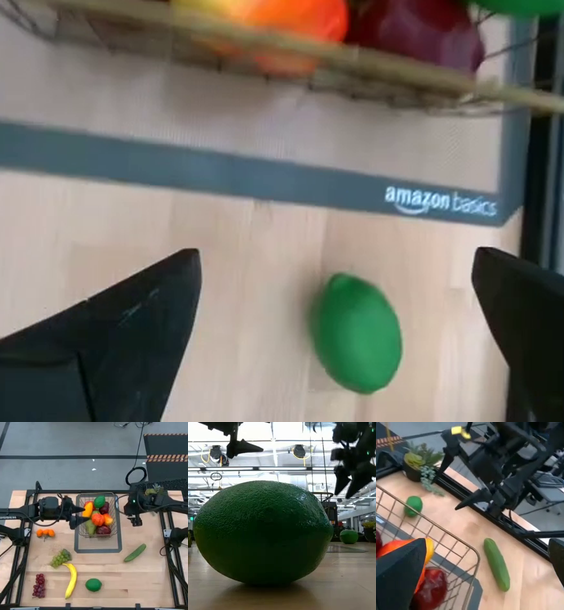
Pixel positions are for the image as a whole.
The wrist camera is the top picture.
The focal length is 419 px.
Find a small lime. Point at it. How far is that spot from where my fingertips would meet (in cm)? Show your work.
Where the fingertips would meet: pixel (336, 264), depth ≈ 10.9 cm
Small lime: pixel (358, 334), depth ≈ 21.5 cm
Forward = object depth − fingertip depth = 21.5 − 10.9 = 10.6 cm
Right of the fingertips ≈ 2.2 cm
Down from the fingertips ≈ 5.4 cm
Total distance = √(forward² + right² + down²) = √(10.6² + 2.2² + 5.4²) = 12.1 cm
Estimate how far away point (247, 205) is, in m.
0.244
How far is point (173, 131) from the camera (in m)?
0.232
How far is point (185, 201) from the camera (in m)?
0.233
